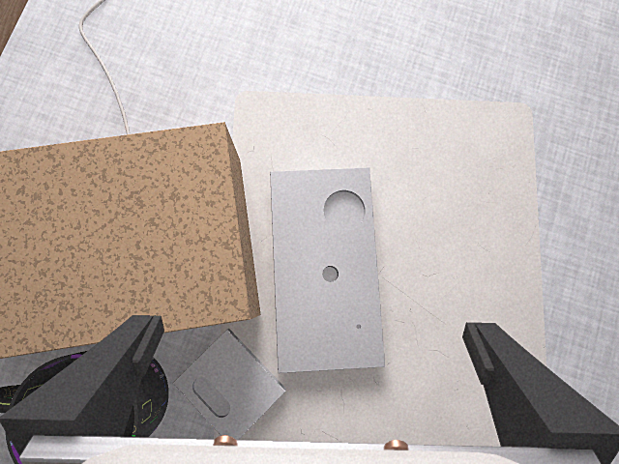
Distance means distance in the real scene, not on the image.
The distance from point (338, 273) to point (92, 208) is 200 mm.
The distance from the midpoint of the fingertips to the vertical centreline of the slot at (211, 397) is 105 mm.
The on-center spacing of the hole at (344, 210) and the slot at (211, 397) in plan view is 195 mm.
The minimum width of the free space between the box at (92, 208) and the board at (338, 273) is 14 mm.
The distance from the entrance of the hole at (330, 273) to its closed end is 13 mm.
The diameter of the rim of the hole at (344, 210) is 37 mm.
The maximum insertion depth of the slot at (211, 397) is 6 mm.
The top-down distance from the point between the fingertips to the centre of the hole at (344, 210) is 95 mm.
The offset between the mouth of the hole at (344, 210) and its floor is 6 mm.
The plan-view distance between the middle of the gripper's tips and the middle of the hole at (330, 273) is 39 mm.
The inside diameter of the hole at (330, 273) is 14 mm.
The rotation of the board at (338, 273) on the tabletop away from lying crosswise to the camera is 87 deg.
